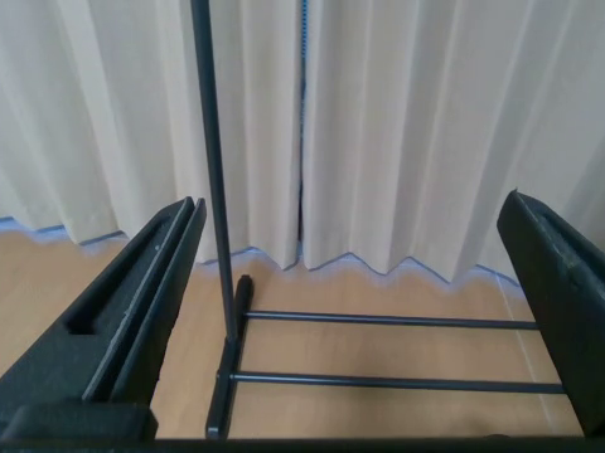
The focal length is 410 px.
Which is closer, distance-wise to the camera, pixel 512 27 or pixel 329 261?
pixel 512 27

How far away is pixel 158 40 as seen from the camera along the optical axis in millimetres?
821

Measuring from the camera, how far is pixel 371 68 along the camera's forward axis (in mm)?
793

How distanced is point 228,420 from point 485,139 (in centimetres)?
73.5

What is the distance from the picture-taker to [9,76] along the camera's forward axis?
0.874 metres

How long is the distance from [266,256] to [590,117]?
79.9cm

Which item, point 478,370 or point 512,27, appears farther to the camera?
point 478,370

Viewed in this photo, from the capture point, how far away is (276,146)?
0.893 meters

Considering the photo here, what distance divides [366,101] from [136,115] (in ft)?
1.614

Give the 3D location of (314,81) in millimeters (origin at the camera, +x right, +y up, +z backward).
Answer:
(23, 275, -770)

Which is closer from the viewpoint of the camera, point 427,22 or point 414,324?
point 427,22

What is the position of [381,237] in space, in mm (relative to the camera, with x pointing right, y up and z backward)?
(192, -25, -991)

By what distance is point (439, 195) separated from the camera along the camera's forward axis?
936 millimetres

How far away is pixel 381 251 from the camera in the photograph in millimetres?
1015

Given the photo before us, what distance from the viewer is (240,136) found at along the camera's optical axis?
0.918 m

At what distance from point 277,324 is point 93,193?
1.936ft

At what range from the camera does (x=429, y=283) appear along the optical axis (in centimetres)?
104.9

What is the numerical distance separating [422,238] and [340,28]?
0.538 metres

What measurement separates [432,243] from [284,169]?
41.7cm

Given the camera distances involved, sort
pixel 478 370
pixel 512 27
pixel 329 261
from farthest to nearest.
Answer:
pixel 329 261 → pixel 478 370 → pixel 512 27

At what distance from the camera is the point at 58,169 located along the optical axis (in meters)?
1.013

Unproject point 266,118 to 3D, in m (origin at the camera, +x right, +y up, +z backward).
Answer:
(-0.076, 0.231, -0.877)

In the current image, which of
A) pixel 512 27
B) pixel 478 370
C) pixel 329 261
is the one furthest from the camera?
pixel 329 261
